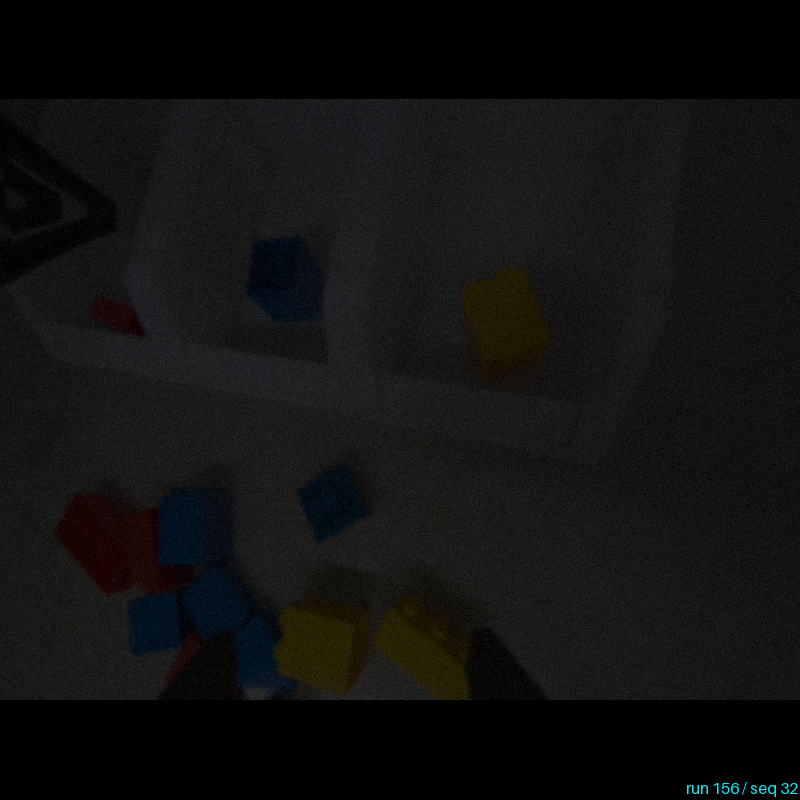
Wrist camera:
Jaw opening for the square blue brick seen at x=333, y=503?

Approx. 0.035 m

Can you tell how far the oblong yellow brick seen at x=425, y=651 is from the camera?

Approx. 0.193 m

